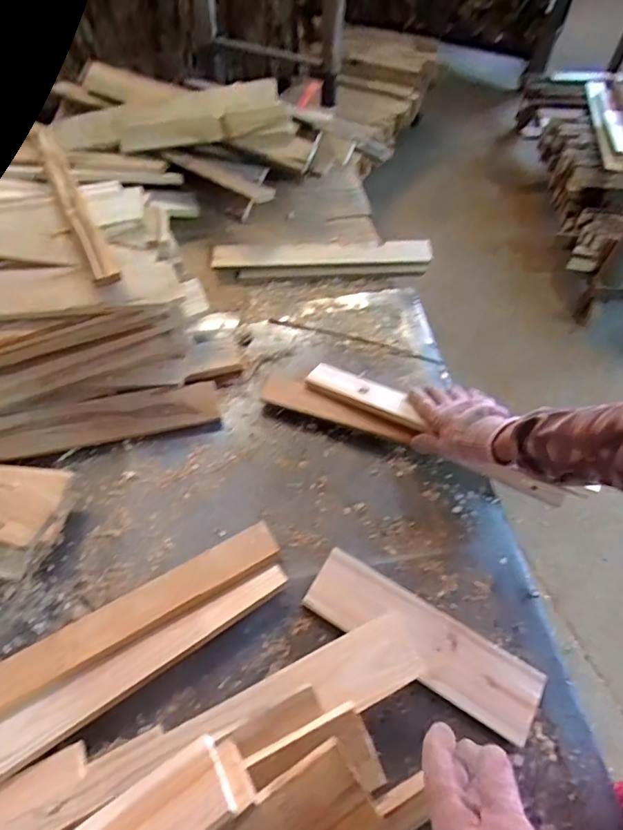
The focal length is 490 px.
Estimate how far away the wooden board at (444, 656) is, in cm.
58.1
